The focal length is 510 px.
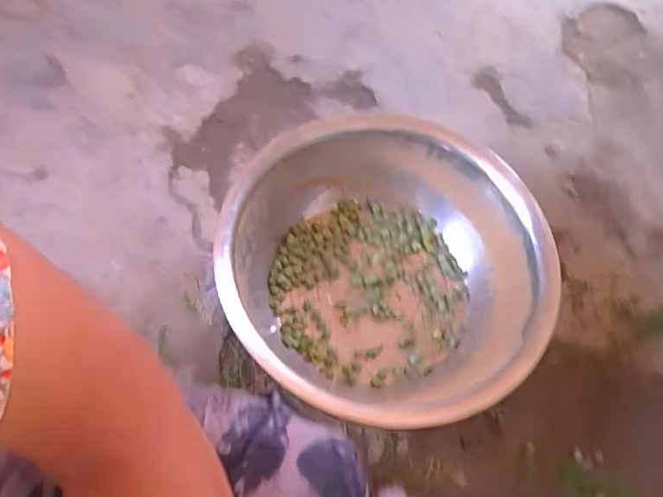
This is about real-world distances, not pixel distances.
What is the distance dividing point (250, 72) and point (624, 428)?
884 millimetres

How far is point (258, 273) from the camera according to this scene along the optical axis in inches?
32.13

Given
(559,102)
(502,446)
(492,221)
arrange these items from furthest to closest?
(559,102) > (492,221) > (502,446)

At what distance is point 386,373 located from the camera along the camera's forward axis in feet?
2.547

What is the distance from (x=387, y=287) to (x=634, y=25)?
2.857 ft

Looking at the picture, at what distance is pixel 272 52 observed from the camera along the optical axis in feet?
3.343

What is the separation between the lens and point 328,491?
0.267 m

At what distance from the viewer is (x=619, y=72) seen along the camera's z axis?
43.51 inches

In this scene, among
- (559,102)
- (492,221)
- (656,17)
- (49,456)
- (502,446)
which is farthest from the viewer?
(656,17)

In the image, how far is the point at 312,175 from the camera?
84.5 cm

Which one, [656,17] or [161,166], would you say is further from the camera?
[656,17]

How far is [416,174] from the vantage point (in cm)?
83.0

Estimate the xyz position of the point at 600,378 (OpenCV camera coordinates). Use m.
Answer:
(0.401, 0.194, 0.802)

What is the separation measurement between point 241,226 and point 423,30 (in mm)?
712

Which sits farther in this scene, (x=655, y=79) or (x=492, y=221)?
(x=655, y=79)

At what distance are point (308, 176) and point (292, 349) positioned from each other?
280mm

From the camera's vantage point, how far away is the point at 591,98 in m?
1.062

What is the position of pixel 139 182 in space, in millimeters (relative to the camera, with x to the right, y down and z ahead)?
(-332, -113, 866)

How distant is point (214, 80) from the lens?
1005 millimetres

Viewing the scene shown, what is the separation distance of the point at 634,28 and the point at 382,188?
75.6 cm

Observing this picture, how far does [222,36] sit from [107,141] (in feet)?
1.174

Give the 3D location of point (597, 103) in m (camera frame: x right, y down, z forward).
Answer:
(0.525, -0.287, 1.062)

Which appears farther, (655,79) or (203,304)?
(655,79)
